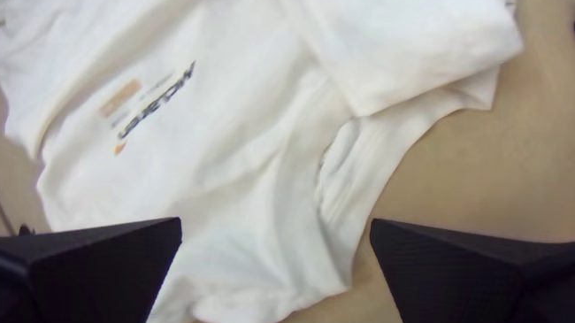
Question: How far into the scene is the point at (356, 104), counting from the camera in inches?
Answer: 6.6in

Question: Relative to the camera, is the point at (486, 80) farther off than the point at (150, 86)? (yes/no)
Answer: no

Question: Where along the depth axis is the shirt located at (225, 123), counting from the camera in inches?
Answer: 7.4in

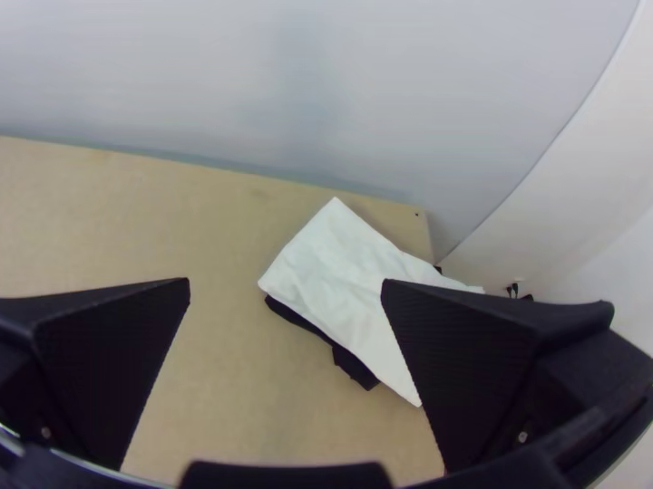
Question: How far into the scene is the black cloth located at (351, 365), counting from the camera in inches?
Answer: 15.1in

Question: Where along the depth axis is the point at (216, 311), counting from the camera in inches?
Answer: 15.3in

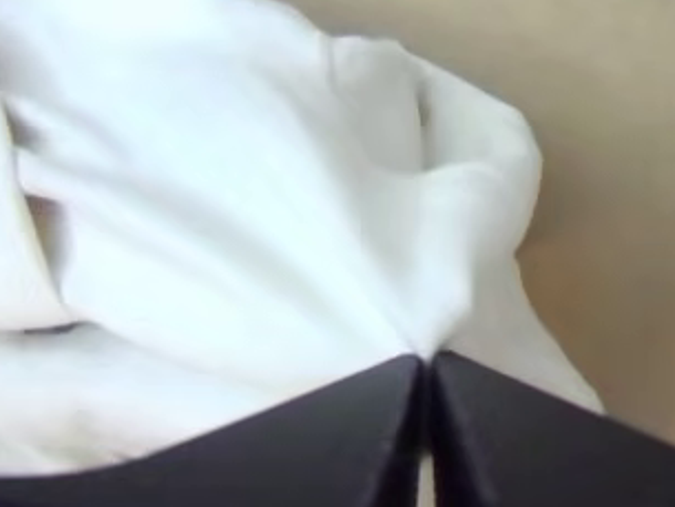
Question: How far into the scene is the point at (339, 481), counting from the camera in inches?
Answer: 2.3in

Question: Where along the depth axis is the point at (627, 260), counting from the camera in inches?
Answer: 11.1in

